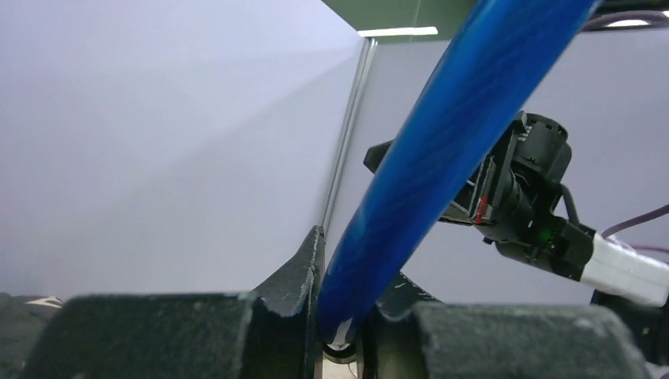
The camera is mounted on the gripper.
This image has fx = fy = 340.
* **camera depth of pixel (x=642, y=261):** 40.3 cm
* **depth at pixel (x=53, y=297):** 56.8 cm
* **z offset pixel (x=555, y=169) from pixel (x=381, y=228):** 27.2 cm
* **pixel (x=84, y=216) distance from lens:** 60.8 cm
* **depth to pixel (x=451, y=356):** 3.3 cm
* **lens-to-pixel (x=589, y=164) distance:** 75.0 cm
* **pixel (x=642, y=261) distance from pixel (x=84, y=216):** 84.9 cm
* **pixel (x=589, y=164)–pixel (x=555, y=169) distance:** 53.9 cm
